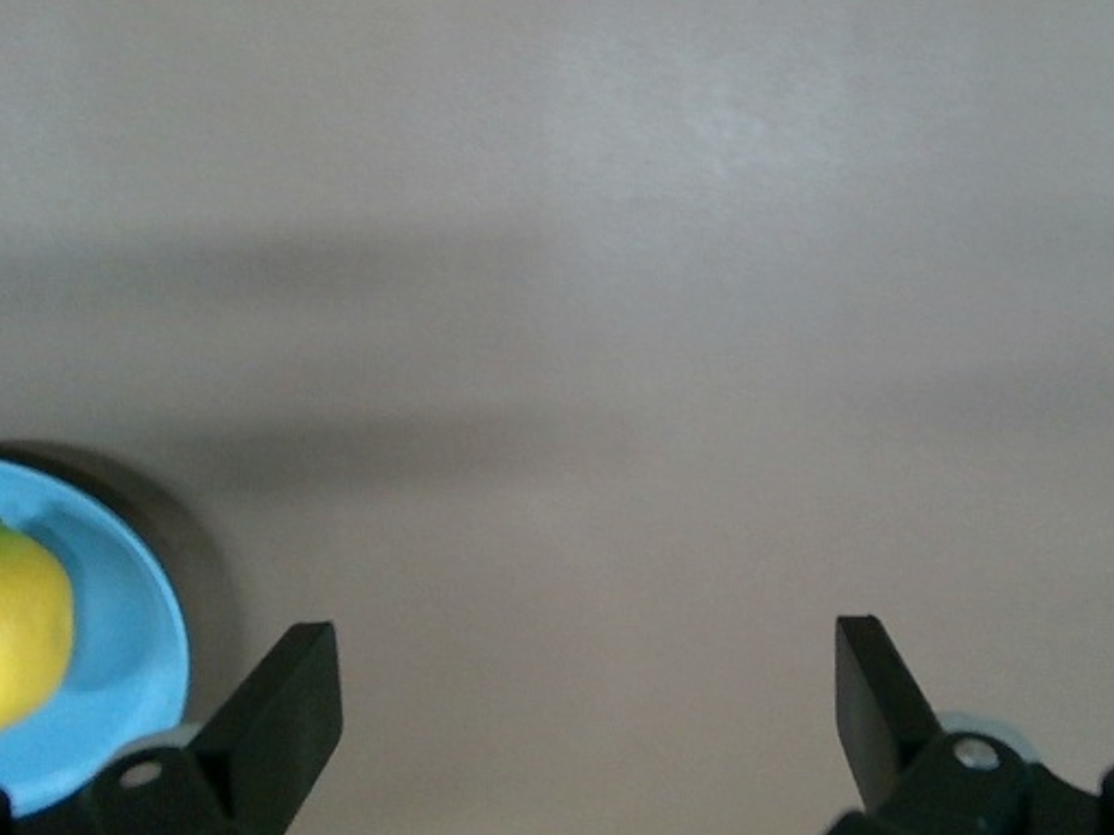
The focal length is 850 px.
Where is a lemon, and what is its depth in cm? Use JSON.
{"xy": [9, 596], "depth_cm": 34.9}
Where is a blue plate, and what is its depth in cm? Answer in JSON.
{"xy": [125, 687], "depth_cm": 40.0}
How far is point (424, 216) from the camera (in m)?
0.399
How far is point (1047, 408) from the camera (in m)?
0.461
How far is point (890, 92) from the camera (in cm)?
42.2
